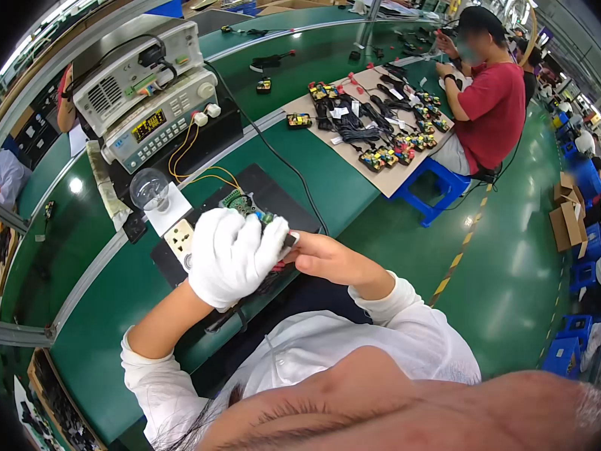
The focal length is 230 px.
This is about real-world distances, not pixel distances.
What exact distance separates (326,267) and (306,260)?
0.03m

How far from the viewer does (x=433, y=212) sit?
4.144ft

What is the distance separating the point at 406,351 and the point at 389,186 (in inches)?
14.90

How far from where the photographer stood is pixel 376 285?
0.31 meters

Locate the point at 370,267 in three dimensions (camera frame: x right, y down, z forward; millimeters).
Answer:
(93, 56, 292)

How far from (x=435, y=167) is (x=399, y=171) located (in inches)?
27.11

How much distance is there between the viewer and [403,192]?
1238 mm

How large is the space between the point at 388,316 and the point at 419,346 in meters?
0.16

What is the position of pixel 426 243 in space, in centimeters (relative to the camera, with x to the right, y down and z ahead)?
(78.5, 11.0, 128.5)

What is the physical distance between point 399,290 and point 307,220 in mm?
204

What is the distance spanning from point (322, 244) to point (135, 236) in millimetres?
398

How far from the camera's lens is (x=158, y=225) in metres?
0.39

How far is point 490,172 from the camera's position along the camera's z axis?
856 millimetres

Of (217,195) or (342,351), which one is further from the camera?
(217,195)

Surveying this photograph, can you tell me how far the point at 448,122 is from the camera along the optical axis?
607 millimetres

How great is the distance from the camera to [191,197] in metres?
0.44

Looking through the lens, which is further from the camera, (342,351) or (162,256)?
(162,256)

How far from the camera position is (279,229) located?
0.681 ft

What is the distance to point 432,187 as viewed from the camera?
1.74m

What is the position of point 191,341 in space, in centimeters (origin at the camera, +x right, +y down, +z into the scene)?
(-20.1, 20.6, 34.5)
